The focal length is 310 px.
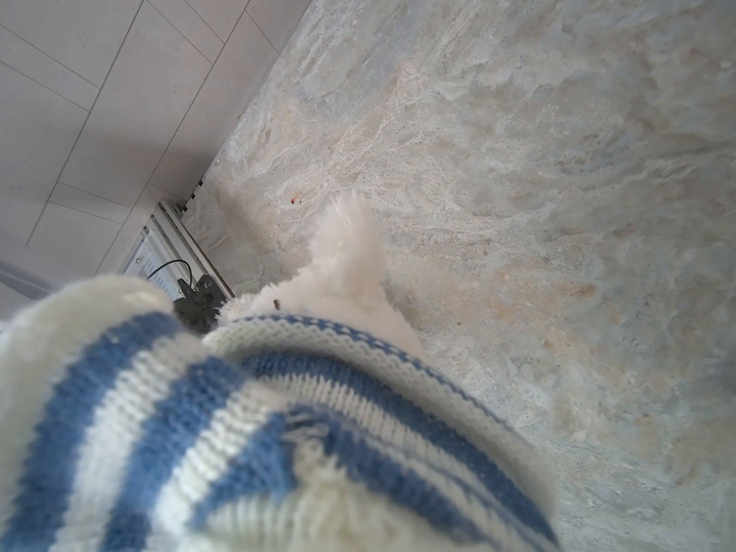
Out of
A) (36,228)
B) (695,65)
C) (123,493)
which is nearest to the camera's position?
(123,493)

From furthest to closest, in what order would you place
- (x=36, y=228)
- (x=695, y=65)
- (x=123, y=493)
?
(x=36, y=228), (x=695, y=65), (x=123, y=493)

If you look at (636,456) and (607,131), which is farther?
(607,131)

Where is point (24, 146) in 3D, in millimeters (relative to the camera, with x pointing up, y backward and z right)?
(181, -410, -507)

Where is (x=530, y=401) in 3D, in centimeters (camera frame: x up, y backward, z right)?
(-12.6, -34.3, 16.9)

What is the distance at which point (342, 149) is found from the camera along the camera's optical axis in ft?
1.54

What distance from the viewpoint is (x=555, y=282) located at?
13.91 inches

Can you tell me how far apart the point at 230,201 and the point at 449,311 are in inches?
16.12

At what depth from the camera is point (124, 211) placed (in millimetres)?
562

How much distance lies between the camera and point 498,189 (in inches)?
15.23

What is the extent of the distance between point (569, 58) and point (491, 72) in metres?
0.08

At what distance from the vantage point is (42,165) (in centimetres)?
43.6

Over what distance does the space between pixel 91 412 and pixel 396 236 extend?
15.34 inches

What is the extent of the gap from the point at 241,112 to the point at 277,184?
0.23 meters

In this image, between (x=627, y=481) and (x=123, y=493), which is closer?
(x=123, y=493)

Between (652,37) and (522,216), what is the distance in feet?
0.63

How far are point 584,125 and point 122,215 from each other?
0.74 m

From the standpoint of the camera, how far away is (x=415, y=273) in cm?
40.5

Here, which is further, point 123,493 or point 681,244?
point 681,244

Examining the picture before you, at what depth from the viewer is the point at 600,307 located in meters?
0.34

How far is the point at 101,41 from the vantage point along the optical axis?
41.7cm

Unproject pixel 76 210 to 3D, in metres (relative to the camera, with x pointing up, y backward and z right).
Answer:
(0.111, -0.500, -0.521)

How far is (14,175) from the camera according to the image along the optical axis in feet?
1.37
